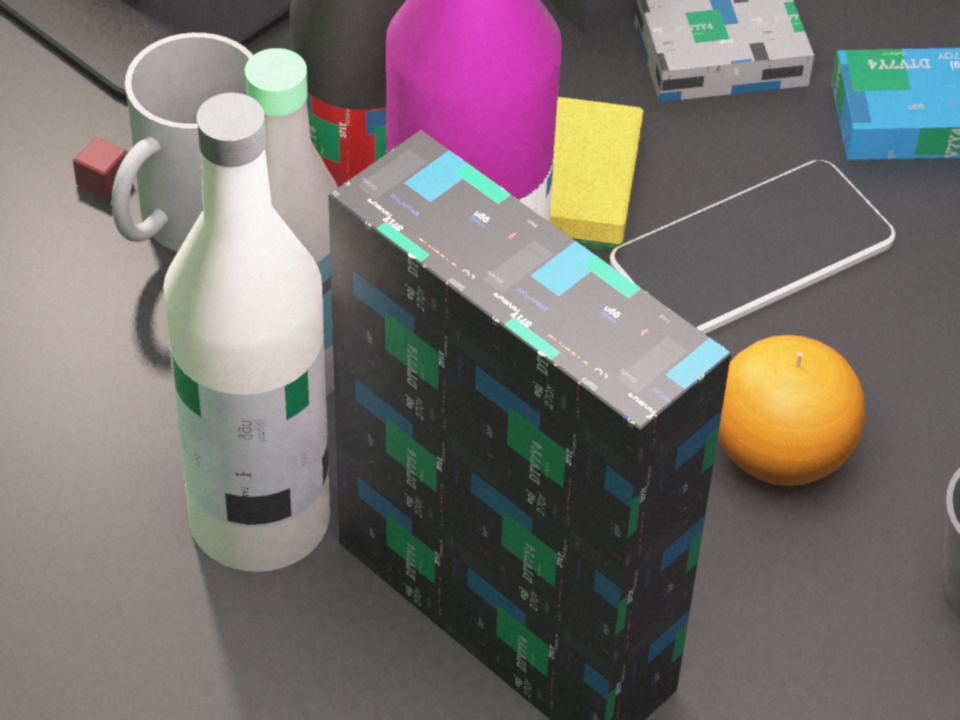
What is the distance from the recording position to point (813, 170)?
1.506 m

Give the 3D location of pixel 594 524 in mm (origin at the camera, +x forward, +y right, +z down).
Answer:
(1115, 51, 74)

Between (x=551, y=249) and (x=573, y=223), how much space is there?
356 mm

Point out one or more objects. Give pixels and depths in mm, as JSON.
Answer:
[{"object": "box", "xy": [722, 46], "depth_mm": 1545}, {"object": "sponge", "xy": [594, 170], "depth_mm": 1476}]

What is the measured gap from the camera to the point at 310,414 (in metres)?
1.242

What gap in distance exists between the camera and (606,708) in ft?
3.974

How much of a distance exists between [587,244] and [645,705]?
1.065ft

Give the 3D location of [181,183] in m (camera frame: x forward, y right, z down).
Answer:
(1.415, -0.170, -0.100)

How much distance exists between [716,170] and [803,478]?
0.258 metres

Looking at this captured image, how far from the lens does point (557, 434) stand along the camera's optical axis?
3.588ft

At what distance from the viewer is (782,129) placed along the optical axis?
5.050ft

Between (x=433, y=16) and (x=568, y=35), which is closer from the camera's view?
(x=433, y=16)

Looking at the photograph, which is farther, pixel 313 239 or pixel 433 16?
pixel 313 239

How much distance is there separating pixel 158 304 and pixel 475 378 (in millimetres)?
368

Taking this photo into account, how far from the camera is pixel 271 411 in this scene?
3.994ft

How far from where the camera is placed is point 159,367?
1.406 m

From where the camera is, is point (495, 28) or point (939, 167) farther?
point (939, 167)

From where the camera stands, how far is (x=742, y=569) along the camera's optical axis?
132.8 centimetres
